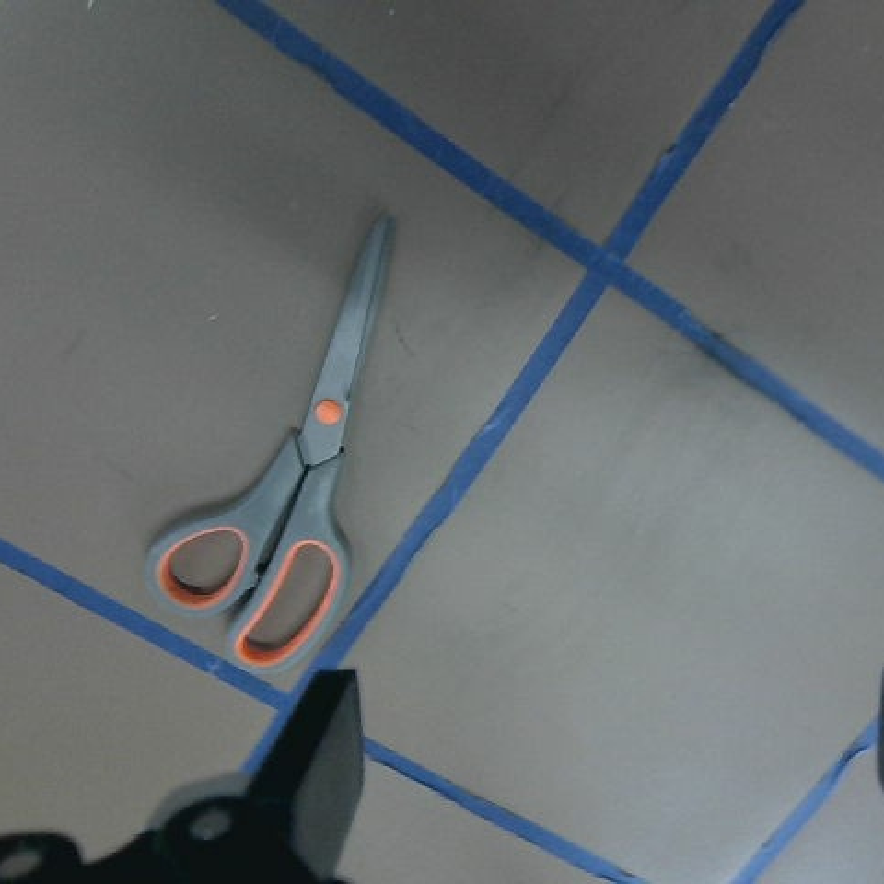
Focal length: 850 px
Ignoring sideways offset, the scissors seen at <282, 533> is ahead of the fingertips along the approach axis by 18 centimetres.
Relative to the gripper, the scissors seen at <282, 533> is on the left.
